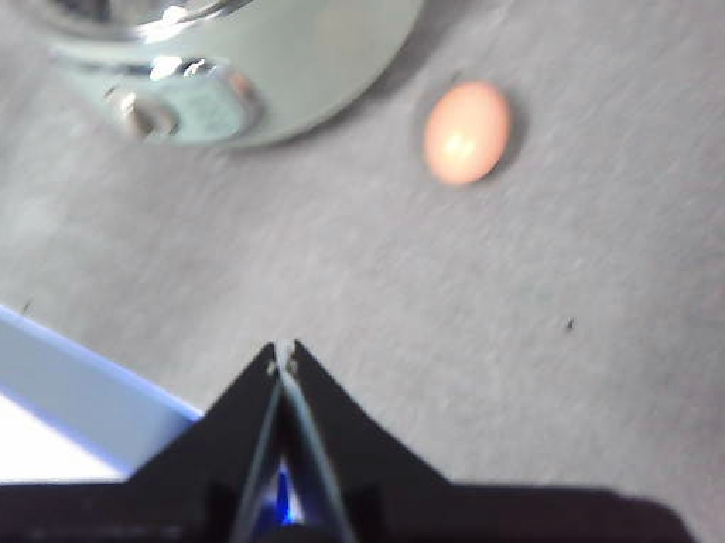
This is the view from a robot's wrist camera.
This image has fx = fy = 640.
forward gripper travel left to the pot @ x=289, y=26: 21.5 centimetres.
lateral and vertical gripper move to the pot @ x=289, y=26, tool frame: 0.3 centimetres right, 5.5 centimetres up.
